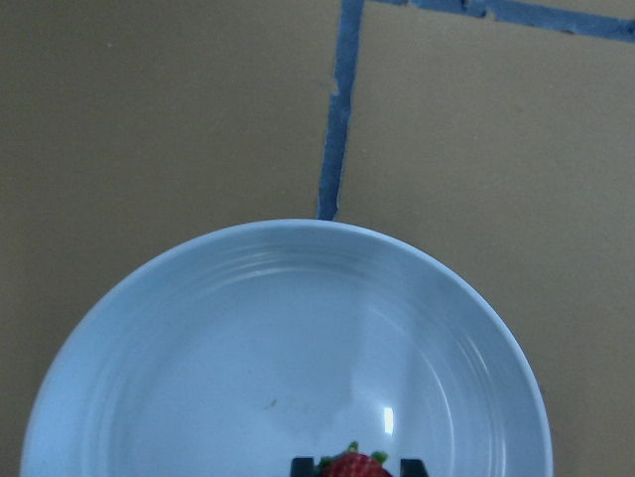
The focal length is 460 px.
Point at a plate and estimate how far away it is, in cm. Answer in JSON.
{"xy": [270, 342], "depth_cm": 19.4}
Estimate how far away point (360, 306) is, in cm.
19.6
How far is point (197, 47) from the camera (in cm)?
19.3
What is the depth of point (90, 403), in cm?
17.7
